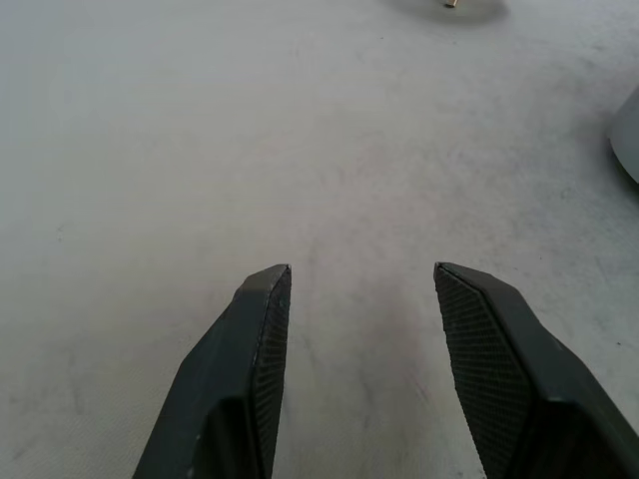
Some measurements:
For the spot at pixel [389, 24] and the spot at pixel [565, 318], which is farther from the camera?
the spot at pixel [389, 24]
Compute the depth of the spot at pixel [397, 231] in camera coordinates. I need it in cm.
approximately 12.4 cm
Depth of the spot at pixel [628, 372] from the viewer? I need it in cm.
approximately 9.6 cm
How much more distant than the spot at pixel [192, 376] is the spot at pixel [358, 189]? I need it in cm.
approximately 7.2 cm
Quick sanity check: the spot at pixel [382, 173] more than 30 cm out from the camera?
no
